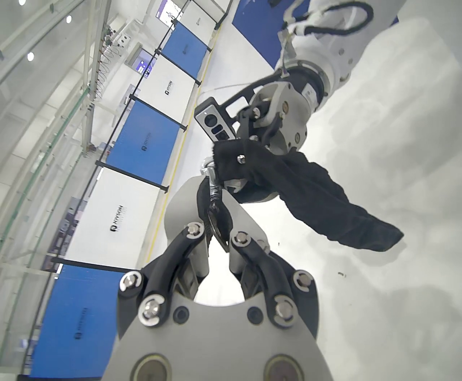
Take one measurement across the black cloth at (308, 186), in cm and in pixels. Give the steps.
Real size ≈ 4.5 cm
Edge pixels: (296, 218), (318, 165)
Apparent size = √((318 - 296)² + (218 - 165)²) = 57 px
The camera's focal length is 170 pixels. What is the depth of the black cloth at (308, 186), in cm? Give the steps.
Distance from the camera = focal length × real size / apparent size = 170 × 4.5 / 57 = 13.4 cm
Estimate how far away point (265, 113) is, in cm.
15.7
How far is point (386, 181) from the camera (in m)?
0.255
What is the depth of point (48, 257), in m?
3.099
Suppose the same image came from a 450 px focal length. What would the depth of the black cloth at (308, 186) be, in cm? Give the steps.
Distance from the camera = focal length × real size / apparent size = 450 × 4.5 / 57 = 35.5 cm
